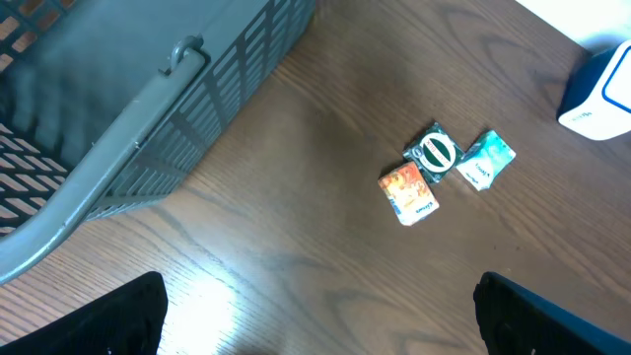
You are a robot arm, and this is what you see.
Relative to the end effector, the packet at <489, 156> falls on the right.
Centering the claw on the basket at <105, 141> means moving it 114 millimetres left and 15 millimetres up.
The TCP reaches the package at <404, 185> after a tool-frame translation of 116 millimetres right, 126 millimetres down and 310 millimetres forward.
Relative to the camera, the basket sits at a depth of 171 millimetres.
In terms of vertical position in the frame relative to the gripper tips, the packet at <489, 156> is further up.
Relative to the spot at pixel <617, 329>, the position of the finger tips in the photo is higher.
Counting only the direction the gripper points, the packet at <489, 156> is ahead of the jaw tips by 349 millimetres.
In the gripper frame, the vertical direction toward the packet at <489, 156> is down.
